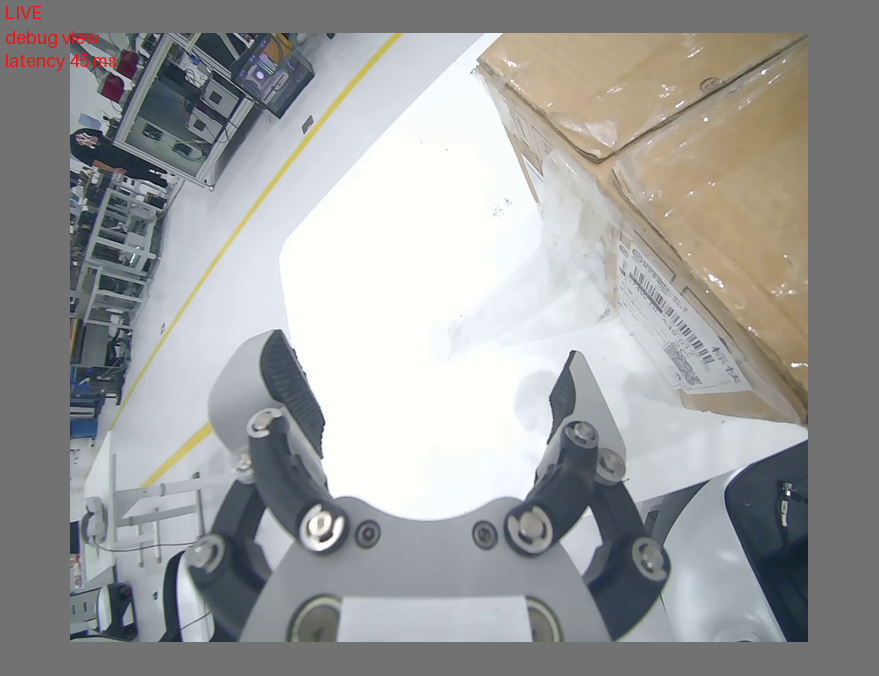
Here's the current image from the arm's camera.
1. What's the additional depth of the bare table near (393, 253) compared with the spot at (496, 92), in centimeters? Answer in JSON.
{"answer_cm": 23.5}
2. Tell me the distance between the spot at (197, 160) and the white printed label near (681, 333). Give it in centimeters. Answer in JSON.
{"answer_cm": 385.1}
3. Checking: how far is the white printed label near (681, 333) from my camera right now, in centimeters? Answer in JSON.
{"answer_cm": 12.7}
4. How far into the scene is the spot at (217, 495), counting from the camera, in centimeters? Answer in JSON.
{"answer_cm": 167.6}
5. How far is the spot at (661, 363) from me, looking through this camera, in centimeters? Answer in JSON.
{"answer_cm": 19.3}
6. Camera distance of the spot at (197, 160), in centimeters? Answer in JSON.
{"answer_cm": 253.8}
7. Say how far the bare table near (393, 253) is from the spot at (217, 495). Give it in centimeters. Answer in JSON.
{"answer_cm": 214.5}
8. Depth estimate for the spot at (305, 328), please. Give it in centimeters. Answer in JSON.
{"answer_cm": 47.7}
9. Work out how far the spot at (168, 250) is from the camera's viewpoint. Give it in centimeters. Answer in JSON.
{"answer_cm": 331.9}
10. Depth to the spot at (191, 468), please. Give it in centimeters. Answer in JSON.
{"answer_cm": 198.4}
